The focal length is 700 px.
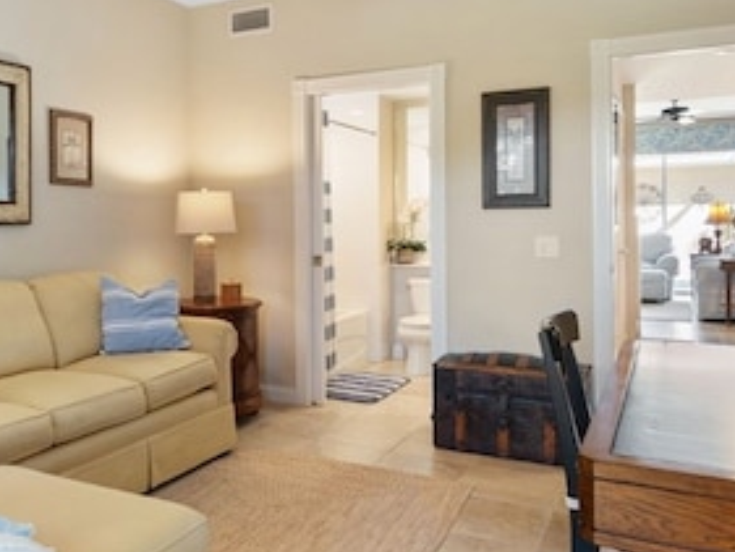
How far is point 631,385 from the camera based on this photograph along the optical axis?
221cm

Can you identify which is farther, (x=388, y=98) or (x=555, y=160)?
(x=388, y=98)

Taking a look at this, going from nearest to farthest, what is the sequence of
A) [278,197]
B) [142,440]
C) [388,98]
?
[142,440]
[278,197]
[388,98]

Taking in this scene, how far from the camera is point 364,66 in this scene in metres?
4.50

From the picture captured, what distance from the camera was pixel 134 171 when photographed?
440 centimetres

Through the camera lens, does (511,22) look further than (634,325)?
No

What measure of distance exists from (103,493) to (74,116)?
8.80ft

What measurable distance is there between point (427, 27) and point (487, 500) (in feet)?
8.92

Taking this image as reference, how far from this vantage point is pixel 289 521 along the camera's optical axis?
9.77 feet

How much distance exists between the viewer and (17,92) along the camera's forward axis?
343cm

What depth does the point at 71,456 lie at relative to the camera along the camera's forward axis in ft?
8.87

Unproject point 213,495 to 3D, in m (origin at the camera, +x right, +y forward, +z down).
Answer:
(-0.72, 3.20, 0.99)

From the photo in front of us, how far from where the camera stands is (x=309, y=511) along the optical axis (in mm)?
3092

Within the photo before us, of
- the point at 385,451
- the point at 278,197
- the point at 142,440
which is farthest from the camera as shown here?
the point at 278,197

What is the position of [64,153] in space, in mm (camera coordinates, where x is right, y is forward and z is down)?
(-1765, 3797, -710)

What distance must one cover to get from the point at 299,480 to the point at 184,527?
1667 mm

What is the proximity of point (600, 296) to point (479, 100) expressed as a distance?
1292mm

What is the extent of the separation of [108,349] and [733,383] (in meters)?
2.70

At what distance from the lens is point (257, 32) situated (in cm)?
473

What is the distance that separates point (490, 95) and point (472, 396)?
5.69 feet

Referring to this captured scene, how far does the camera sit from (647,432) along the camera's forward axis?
1721 millimetres

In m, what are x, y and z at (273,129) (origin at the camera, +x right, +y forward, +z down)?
(-0.67, 4.73, -1.01)

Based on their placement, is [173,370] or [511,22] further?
[511,22]
